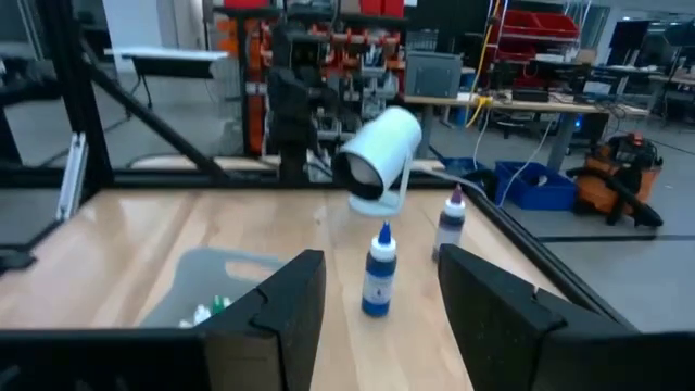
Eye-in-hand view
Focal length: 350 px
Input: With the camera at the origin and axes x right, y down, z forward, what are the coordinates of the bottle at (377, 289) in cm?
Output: (3.0, 10.0, 38.1)
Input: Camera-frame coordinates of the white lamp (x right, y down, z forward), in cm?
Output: (3.5, -5.8, 52.5)
